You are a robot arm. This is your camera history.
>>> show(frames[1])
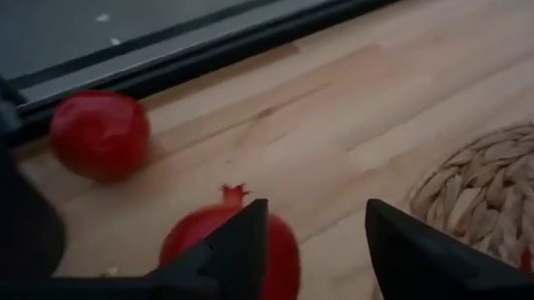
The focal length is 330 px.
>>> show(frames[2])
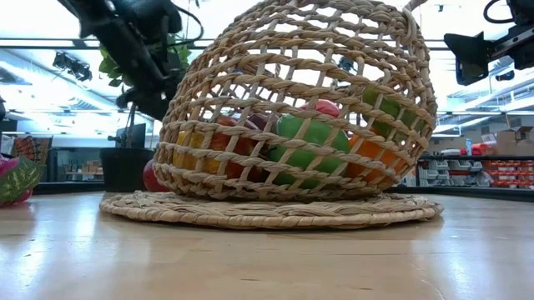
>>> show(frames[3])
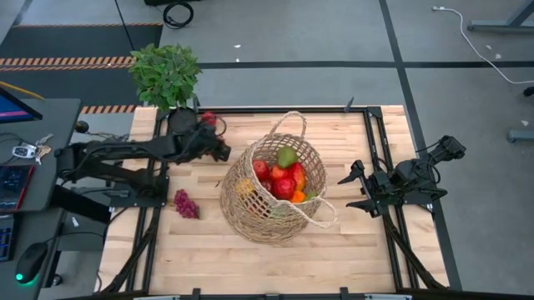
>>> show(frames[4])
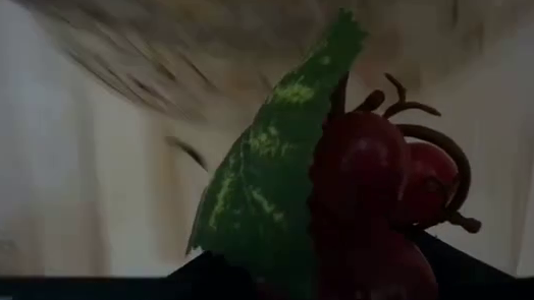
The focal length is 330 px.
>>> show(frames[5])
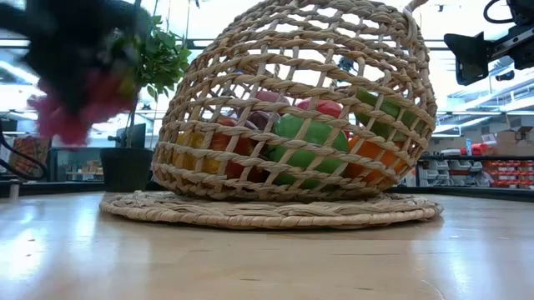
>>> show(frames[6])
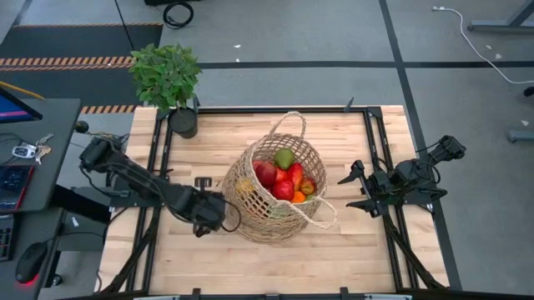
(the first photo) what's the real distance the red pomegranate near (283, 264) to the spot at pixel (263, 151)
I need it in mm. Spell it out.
one hundred seventeen millimetres
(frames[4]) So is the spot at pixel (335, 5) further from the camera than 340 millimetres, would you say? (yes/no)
no
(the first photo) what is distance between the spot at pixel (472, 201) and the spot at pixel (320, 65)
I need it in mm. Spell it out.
one hundred seventy-seven millimetres
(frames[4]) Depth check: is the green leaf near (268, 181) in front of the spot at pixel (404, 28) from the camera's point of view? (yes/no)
yes
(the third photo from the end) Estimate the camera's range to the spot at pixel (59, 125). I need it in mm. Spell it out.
two hundred forty millimetres
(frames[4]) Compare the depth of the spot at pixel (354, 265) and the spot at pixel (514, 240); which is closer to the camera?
the spot at pixel (354, 265)
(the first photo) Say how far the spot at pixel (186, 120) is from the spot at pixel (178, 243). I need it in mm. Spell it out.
one hundred forty-six millimetres
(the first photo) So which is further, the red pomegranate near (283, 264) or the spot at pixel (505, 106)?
the spot at pixel (505, 106)
